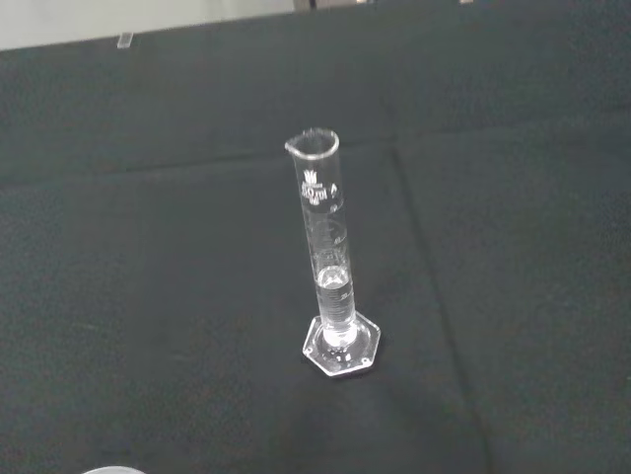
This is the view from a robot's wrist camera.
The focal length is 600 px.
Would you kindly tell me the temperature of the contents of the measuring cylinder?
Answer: I'm sorry, but I can't tell the temperature from a photo.
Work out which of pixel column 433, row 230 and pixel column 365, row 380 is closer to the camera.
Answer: Pixel column 365, row 380.
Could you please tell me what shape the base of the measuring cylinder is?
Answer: It is hexagonal.
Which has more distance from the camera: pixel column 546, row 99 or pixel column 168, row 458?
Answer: Pixel column 546, row 99.
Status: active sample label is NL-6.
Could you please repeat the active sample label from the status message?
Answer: The active sample label is NL-6.
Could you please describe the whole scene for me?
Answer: A clear graduated cylinder with some clear liquid in it stands upright near the middle of a dark, creased surface. A pale, rounded edge of another object just shows at the bottom left. A lighter area is visible beyond the dark surface at the top left.
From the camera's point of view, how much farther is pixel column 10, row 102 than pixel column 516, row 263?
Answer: About 27.9cm.
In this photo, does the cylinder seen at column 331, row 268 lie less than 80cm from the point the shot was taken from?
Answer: Yep.
